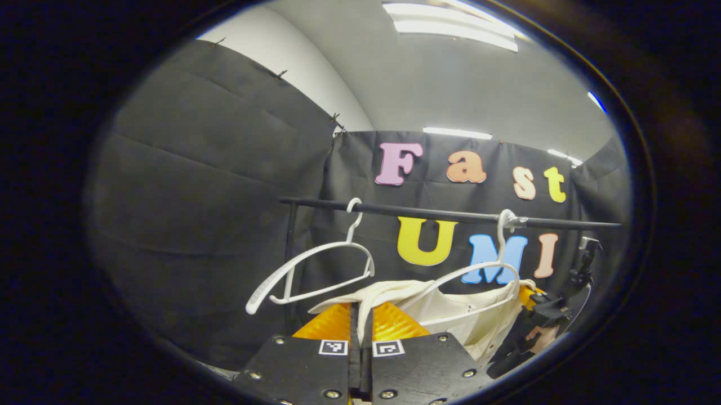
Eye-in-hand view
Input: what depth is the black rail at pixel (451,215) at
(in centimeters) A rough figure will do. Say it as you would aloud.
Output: Twenty-seven centimetres.
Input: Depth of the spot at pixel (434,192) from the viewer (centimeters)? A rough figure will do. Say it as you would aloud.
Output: One hundred two centimetres.
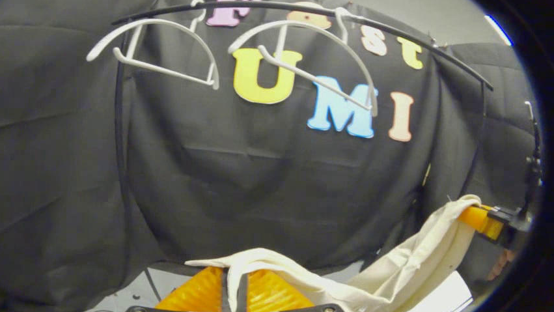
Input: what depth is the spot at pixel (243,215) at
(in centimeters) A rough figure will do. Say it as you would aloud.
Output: One hundred seven centimetres.
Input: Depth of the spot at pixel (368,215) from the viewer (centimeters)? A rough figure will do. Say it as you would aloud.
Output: One hundred eighteen centimetres.
